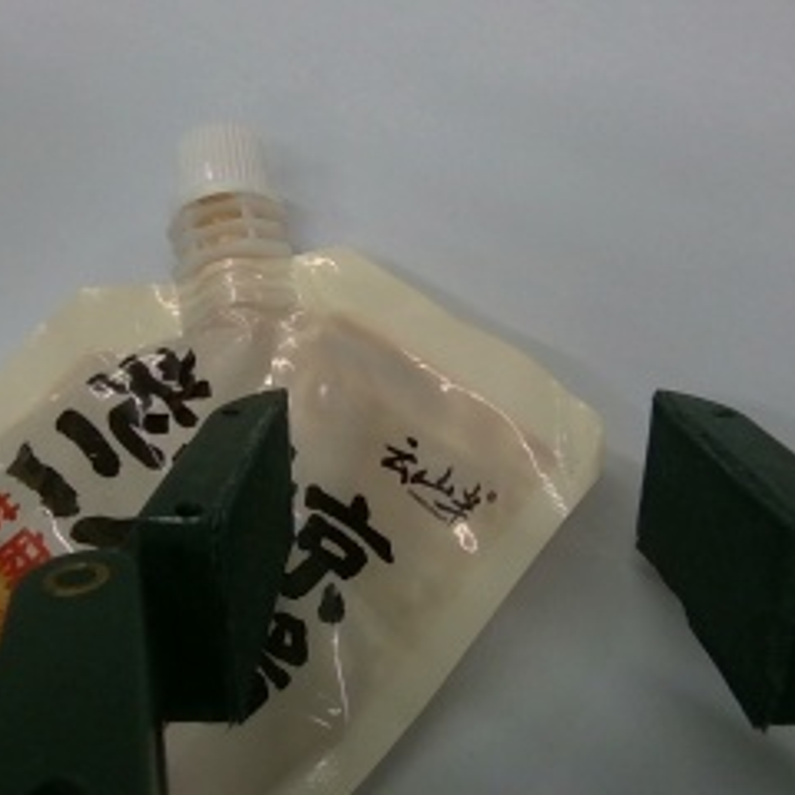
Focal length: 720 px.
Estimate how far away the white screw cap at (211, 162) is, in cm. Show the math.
Real size ≈ 1.7 cm
Edges: (181, 165), (263, 159)
Size in pixels = √((263 − 181)² + (165 − 159)²) = 82 px
Distance from the camera = focal length × real size / size in pixels = 720 × 1.7 / 82 = 14.9 cm
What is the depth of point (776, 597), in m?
0.070
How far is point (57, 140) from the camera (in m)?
0.167
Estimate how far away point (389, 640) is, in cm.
11.0
